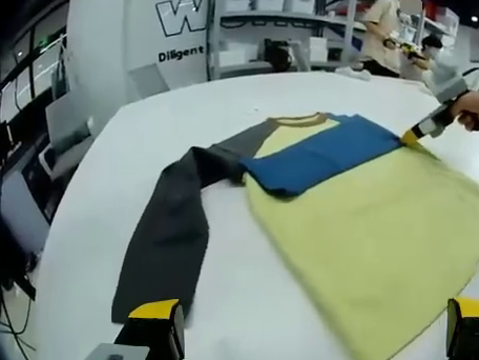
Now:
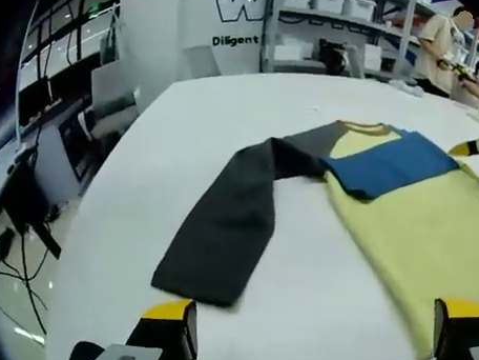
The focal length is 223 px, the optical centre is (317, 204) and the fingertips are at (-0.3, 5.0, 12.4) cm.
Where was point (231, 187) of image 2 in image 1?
[163, 206]
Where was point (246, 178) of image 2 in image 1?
[174, 194]
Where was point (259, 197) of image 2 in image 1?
[190, 210]
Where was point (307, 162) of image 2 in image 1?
[224, 169]
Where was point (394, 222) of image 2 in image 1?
[324, 216]
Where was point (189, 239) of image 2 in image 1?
[136, 265]
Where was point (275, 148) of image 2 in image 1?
[197, 159]
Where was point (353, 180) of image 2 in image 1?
[273, 179]
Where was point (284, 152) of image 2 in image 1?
[204, 161]
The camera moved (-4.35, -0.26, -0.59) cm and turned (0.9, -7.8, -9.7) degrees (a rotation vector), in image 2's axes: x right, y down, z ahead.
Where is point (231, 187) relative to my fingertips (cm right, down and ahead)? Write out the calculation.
Same point in image 1: (163, 206)
Lens distortion: too large to triangulate
Estimated depth ≈ 25.1 cm
Right of the camera ≈ -10.3 cm
Down from the camera ≈ -1.9 cm
Offset = (right, down, depth) − fingertips = (-10.3, -1.9, 25.1) − (-0.3, 5.0, 12.4) = (-10.0, -6.9, 12.7) cm
Would closing now pinch that exact spot? no
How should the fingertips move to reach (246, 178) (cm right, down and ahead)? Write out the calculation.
Same point in image 1: (174, 194)
Lens distortion: too large to triangulate
Estimated depth ≈ 26.6 cm
Right of the camera ≈ -8.9 cm
Down from the camera ≈ -3.2 cm
Offset = (right, down, depth) − fingertips = (-8.9, -3.2, 26.6) − (-0.3, 5.0, 12.4) = (-8.6, -8.2, 14.2) cm
Would closing now pinch that exact spot? no
